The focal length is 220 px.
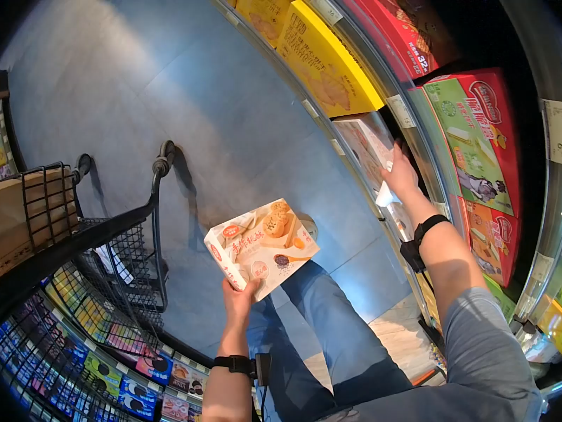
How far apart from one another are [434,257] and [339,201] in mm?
656

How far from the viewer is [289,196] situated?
0.893 meters

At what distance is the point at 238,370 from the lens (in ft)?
1.001

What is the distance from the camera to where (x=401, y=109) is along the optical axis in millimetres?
307

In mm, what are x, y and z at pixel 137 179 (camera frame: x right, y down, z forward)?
(-598, -131, 751)

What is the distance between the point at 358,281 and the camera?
117.3 cm

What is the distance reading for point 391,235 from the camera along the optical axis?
2.810ft

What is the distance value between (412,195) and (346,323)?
0.329 meters

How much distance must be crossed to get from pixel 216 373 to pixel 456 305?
0.385 m

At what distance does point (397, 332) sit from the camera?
1.527 metres

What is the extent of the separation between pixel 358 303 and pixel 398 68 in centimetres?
138.3

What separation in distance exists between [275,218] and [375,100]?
0.398m

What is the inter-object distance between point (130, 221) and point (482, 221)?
2.649ft

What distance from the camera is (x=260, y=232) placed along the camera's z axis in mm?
547

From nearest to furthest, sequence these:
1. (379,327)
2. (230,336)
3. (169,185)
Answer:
(230,336) → (169,185) → (379,327)

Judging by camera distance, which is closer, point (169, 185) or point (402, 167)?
point (402, 167)

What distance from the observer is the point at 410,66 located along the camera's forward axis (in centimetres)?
22.5

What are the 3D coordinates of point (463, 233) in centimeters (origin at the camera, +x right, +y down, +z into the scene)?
(42.0, 5.2, 36.6)

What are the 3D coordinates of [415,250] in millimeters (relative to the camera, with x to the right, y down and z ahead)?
(246, 72, 339)

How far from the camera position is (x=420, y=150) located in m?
0.344

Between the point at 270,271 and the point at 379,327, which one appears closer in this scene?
the point at 270,271

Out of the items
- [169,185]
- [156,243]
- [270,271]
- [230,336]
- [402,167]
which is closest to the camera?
[230,336]

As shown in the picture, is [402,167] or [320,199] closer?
[402,167]
